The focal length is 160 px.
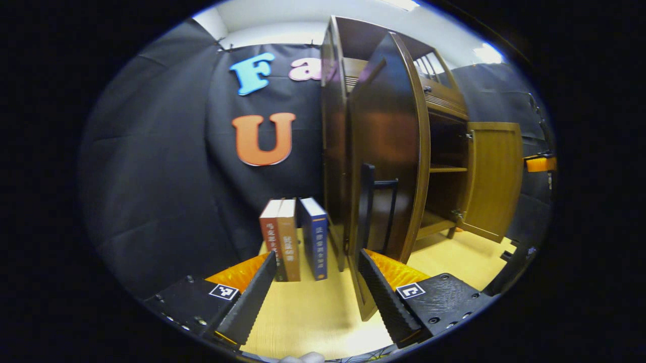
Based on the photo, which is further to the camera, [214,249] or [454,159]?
[214,249]

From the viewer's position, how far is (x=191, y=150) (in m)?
0.537

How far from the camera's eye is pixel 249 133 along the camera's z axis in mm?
701

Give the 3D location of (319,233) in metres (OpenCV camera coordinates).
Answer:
(-0.002, 0.142, 0.382)

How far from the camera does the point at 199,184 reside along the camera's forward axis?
0.591m

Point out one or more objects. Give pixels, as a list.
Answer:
- light wooden floor (303, 317)

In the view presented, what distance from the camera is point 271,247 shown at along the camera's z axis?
368 mm

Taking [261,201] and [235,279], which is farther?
[261,201]

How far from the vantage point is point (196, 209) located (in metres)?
0.557

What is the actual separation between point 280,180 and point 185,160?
47.8 centimetres

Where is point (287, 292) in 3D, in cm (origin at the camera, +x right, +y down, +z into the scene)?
(-9.6, 35.9, 35.9)

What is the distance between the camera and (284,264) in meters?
0.391

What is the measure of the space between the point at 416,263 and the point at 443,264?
11.5cm

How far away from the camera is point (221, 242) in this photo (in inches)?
26.96

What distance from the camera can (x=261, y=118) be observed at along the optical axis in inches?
27.55

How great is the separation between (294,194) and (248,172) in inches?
10.53

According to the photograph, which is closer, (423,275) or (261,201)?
(423,275)

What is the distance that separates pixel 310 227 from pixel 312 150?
512 mm
